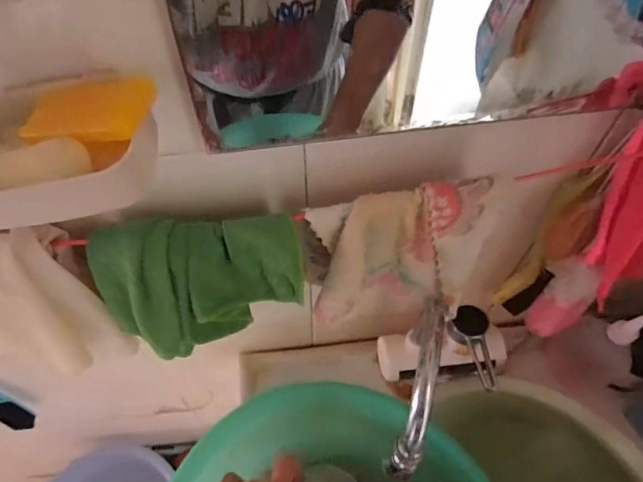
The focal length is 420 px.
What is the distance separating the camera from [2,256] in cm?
30.8

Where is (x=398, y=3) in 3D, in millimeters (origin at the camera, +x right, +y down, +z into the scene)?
(119, -374, 683)

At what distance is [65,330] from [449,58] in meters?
1.638

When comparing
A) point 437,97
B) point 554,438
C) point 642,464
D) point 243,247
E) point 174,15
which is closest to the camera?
point 243,247

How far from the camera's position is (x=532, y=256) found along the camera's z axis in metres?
0.488

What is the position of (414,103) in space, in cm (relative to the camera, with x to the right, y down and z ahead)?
(38.0, -56.9, 179.8)

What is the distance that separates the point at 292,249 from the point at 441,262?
0.461 feet

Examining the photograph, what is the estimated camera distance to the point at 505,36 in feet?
2.618

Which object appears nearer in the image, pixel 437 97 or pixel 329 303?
pixel 329 303

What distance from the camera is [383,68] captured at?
2.386 feet

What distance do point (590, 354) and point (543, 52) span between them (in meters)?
0.531

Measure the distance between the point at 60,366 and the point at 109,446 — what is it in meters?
0.665

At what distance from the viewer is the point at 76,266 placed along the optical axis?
0.351 metres

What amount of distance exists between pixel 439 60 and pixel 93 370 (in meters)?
1.542

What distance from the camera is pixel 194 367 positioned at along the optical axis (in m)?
0.778

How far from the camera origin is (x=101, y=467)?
2.897 feet

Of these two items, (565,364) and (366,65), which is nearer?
(565,364)

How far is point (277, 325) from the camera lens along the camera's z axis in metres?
0.829

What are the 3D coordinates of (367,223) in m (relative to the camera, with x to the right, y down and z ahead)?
(0.036, -0.014, 0.344)

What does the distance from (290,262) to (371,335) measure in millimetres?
305

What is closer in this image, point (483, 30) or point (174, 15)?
point (174, 15)

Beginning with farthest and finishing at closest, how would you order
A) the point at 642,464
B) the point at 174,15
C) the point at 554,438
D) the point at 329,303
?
the point at 174,15 → the point at 554,438 → the point at 642,464 → the point at 329,303

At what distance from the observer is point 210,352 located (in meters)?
0.795
